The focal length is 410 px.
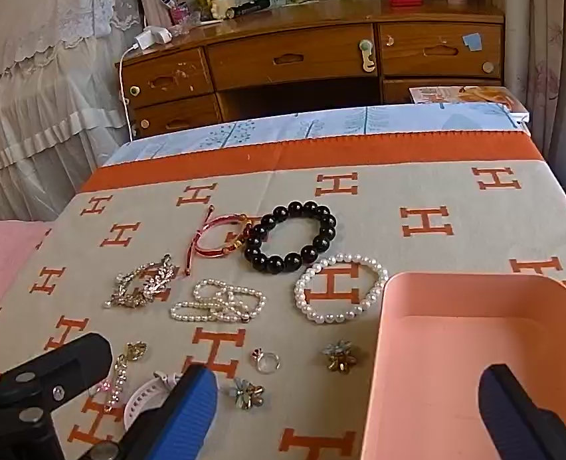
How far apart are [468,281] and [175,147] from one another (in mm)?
521

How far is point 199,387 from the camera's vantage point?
0.10m

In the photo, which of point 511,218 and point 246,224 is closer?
point 511,218

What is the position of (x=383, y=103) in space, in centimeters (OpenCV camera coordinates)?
(27.5, -36.3, 108.8)

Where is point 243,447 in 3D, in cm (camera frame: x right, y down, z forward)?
(-3.0, 13.8, 23.3)

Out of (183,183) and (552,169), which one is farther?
(552,169)

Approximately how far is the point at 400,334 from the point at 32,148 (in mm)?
1615

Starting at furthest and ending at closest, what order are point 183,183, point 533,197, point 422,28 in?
point 422,28 > point 183,183 > point 533,197

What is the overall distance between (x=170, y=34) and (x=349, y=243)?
3.832ft

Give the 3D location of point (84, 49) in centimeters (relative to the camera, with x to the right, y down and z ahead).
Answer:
(-72.9, -64.3, 122.4)

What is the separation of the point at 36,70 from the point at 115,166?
1026 mm

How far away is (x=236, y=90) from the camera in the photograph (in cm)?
121.8

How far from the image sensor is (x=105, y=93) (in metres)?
1.31

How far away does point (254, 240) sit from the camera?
0.38 meters

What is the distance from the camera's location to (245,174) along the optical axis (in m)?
0.50

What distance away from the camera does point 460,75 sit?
3.137ft

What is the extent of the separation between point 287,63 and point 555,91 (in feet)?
2.43

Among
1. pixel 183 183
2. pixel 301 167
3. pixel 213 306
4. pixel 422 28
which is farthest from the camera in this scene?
pixel 422 28

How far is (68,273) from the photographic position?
0.43 m

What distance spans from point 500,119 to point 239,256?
1.337ft

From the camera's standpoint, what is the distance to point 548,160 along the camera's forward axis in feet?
3.25

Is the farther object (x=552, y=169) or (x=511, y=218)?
(x=552, y=169)

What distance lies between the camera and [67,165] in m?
1.39
